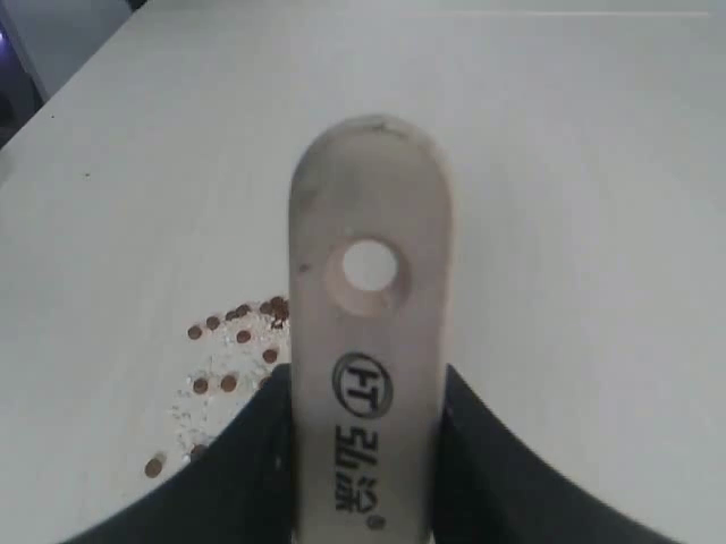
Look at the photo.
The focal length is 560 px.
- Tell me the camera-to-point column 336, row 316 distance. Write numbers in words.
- nine centimetres
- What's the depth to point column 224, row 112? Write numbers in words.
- fifty-two centimetres
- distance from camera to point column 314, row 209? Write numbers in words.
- eight centimetres
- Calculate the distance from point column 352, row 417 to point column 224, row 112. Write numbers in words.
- forty-seven centimetres
